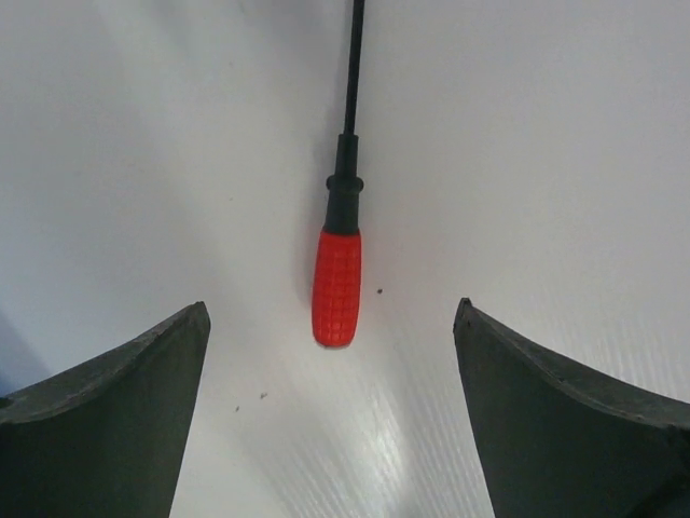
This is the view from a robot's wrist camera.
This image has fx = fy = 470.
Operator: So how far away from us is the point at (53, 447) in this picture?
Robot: 6.4 centimetres
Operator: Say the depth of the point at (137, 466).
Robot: 9.2 centimetres
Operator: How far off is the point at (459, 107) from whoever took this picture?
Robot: 20.2 centimetres
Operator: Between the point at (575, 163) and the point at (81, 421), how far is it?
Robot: 21.4 centimetres
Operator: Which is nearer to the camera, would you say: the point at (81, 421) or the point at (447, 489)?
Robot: the point at (81, 421)
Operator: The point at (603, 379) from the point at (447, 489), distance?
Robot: 23.2 centimetres
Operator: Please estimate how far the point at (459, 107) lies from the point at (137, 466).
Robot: 17.9 centimetres
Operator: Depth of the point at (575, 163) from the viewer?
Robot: 21.2 centimetres
